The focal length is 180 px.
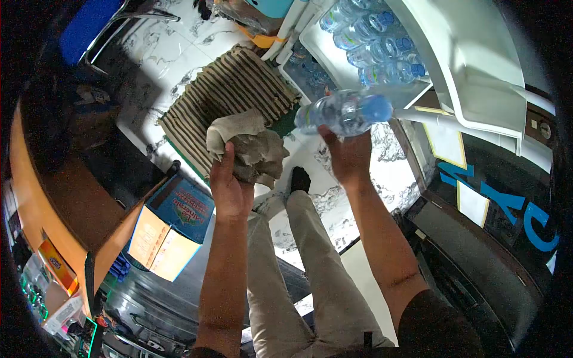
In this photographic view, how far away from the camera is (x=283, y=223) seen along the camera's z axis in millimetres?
1074

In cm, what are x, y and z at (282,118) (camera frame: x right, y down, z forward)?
(-1.2, -32.2, 80.3)

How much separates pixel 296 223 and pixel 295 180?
23.8 centimetres

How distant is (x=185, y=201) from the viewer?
28.82 inches

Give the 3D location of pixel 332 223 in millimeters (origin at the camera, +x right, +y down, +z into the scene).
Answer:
(300, 222, 1124)

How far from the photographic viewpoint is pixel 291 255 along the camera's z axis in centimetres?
119.6

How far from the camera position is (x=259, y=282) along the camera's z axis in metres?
0.606

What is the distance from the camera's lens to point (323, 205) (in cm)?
106.2

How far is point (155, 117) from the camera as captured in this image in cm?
69.3

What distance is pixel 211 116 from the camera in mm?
739

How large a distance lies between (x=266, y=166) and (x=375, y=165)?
892mm

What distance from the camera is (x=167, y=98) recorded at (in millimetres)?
681

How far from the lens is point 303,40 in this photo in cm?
33.1

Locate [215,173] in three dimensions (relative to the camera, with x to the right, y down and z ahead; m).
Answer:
(-0.119, -0.025, 0.297)
